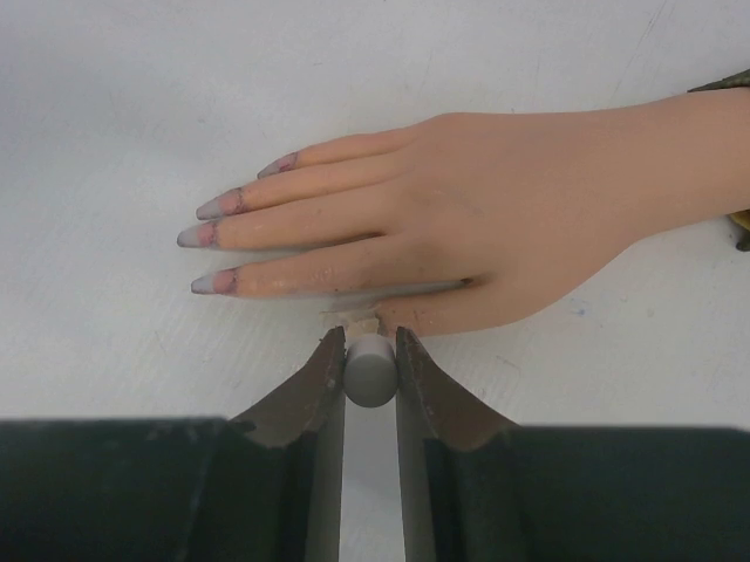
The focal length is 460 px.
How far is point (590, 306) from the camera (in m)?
0.186
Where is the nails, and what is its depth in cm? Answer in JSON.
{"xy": [206, 237], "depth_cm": 18.6}
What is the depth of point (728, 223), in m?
0.190
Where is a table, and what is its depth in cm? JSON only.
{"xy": [117, 94], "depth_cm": 20.9}
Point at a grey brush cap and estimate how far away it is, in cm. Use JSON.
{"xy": [370, 372], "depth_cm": 12.6}
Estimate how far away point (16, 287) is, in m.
0.193
